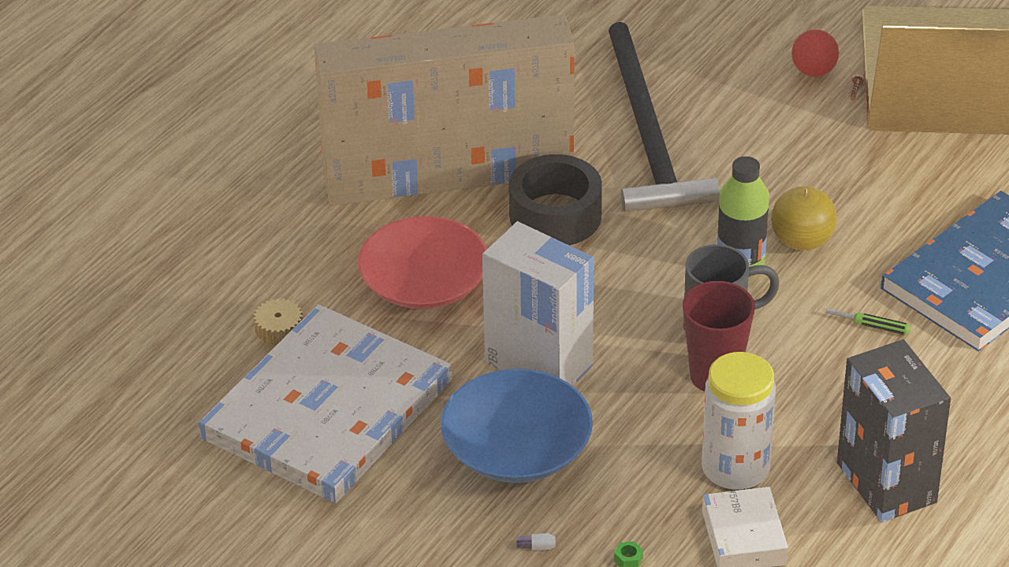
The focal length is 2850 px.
As seen in the photo, which lies farther from the camera: the surface at column 158, row 127 or the surface at column 724, row 413?
surface at column 158, row 127
Between the book near column 961, row 276 and the plug near column 536, row 542, what's the distance, in m? Roughly is fine. Just the number.
0.6
Depth reading at the nut near column 628, row 550, in m? Roughly is fine. Just the number.
2.9
What depth does the camera see the plug near column 536, row 542 at, in m? Roughly is fine. Just the number.
2.9
How far does the camera sit from the screwdriver near column 875, row 321, in m? Roughly is fine. Just the number.
3.1
